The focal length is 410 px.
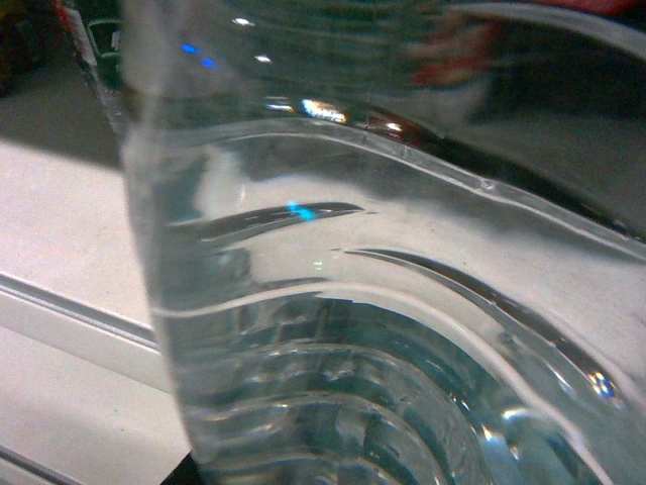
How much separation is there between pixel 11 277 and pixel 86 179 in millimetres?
98

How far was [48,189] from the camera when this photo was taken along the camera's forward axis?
29.3cm

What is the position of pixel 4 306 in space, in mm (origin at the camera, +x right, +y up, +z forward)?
(-190, -33, 233)

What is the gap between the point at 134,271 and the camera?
240mm

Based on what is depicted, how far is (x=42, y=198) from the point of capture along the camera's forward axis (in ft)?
0.939

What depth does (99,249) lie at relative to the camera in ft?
0.826

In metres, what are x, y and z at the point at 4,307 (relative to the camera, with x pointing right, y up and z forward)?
(-0.190, -0.033, 0.233)

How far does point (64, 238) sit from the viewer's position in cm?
25.7

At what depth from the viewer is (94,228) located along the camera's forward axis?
265 mm

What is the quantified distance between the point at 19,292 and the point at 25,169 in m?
0.134

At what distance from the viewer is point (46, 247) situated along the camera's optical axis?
0.826ft

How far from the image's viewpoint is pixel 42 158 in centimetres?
32.2

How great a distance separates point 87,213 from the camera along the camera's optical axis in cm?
27.5

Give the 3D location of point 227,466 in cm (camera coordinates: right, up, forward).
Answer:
(-1.6, -3.3, 6.1)
